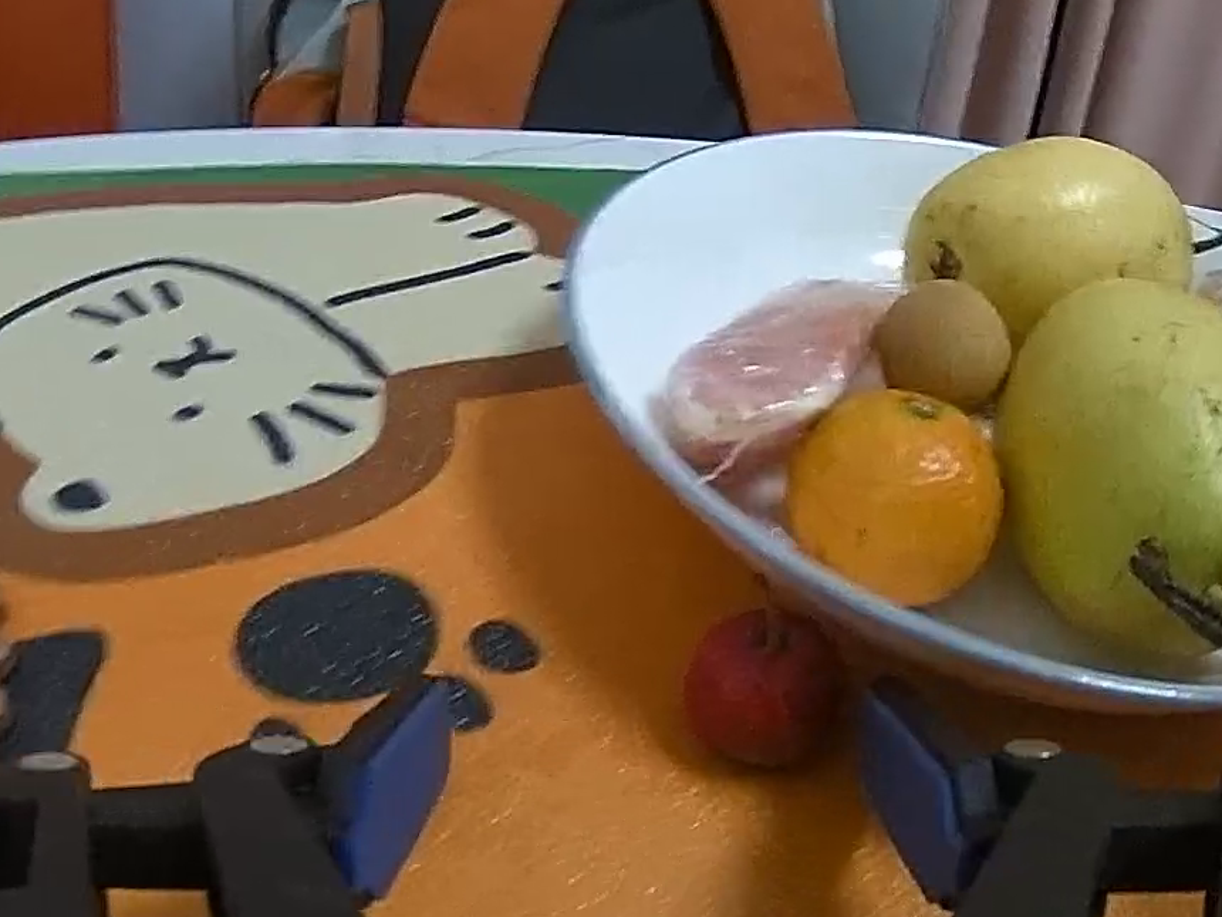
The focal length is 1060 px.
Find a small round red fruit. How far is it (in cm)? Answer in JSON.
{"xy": [760, 688], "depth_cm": 15.9}
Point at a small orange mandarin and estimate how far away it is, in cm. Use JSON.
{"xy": [895, 496], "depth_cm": 16.9}
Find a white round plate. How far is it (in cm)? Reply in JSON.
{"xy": [672, 240], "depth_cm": 23.8}
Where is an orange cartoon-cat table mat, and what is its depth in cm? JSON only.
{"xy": [104, 582], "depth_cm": 18.1}
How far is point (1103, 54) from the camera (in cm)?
140.5
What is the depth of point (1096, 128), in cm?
147.0
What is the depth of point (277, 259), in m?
0.281
